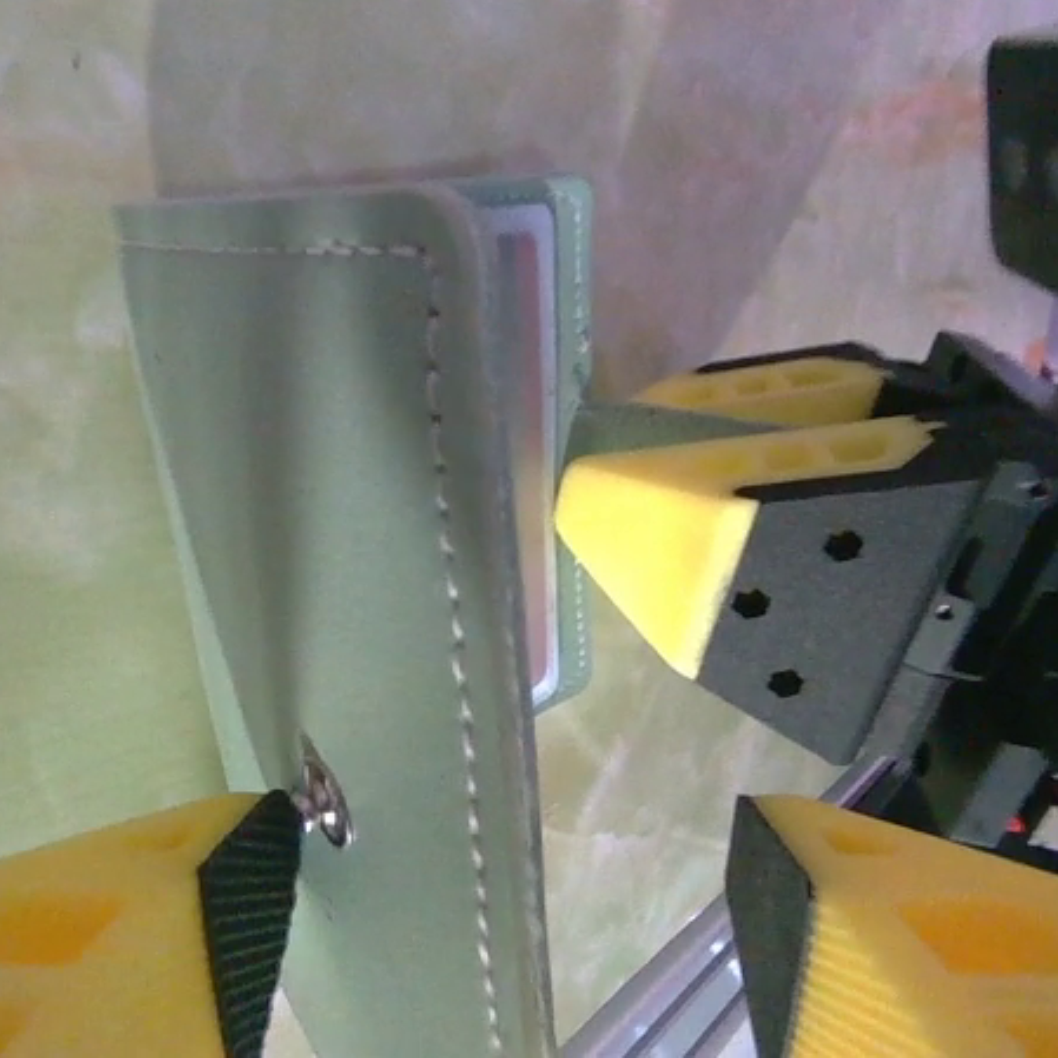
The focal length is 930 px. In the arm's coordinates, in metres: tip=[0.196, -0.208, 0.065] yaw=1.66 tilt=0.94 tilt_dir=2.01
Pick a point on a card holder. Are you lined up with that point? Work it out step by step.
Card holder: pixel (333, 538)
Spot straight below the gripper: (255, 672)
Gap right in the image ≈ -0.010 m (measured parallel to the ground, though from here the point appears right of the landing spot)
Gap up in the image ≈ 0.025 m
Image right, in the arm's axes = (cos(yaw), sin(yaw)) = (cos(1.66), sin(1.66)) = (-0.089, 0.996)
Image up, in the arm's axes = (-sin(yaw), cos(yaw)) = (-0.996, -0.089)
Move = gap right × image right + gap up × image up = -0.010 × (-0.089, 0.996) + 0.025 × (-0.996, -0.089) = (-0.024, -0.012) m
Goal = tip + move = (0.196, -0.208) + (-0.024, -0.012) = (0.172, -0.220) m
Length of the move = √((-0.024)² + (-0.012)²) = 0.027 m
Lined up (within 0.02 m)? 0.027 ≥ 0.02, so no
